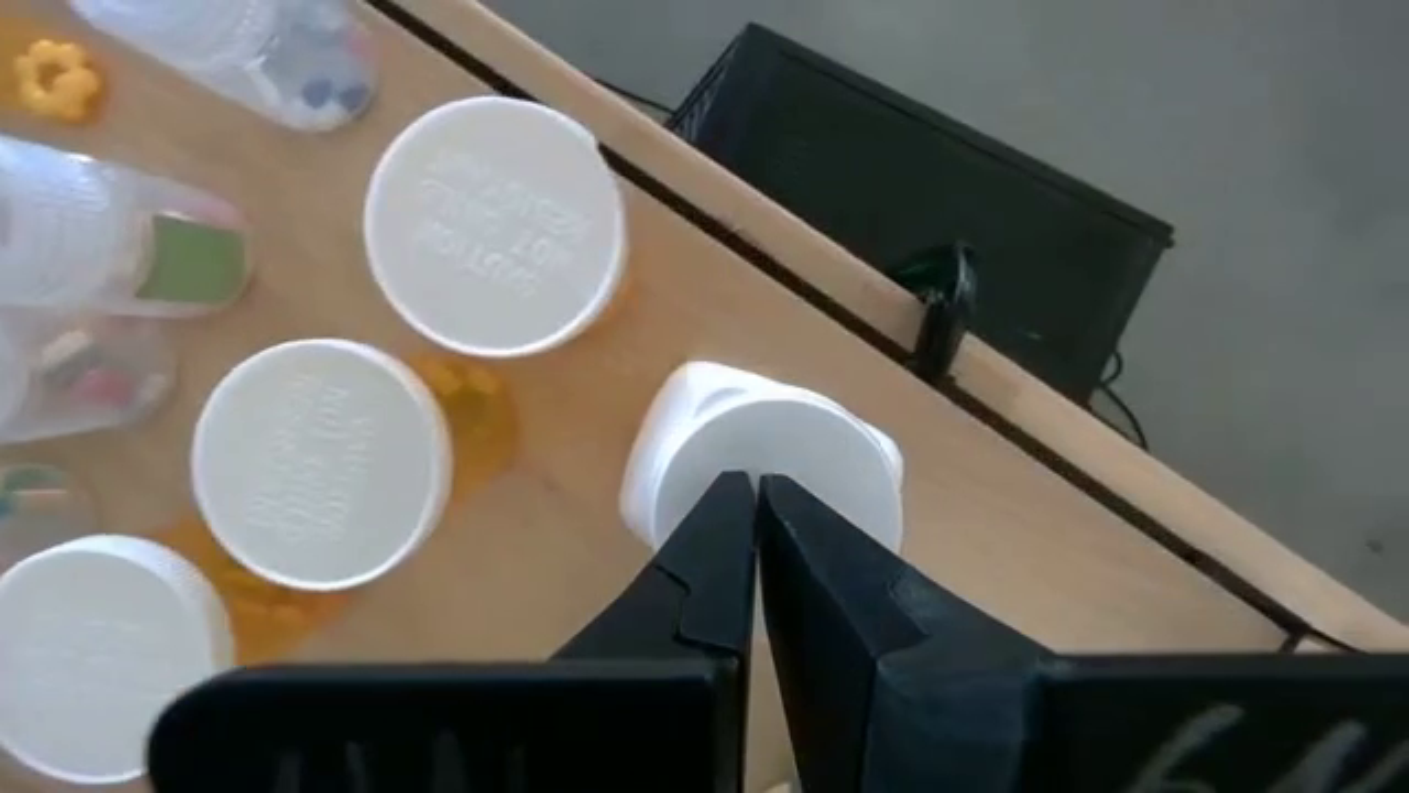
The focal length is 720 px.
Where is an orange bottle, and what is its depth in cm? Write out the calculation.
Position in the image: (487, 221)
Endpoints: (364, 226), (624, 226)
Size in pixels = 624 − 364 = 260 px
Actual size ≈ 4.4 cm
Depth = focal length × actual size ÷ size in pixels = 720 × 4.4 ÷ 260 = 12.2 cm
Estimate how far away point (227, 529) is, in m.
0.127
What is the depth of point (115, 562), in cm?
12.9
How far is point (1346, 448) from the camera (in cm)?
115.3
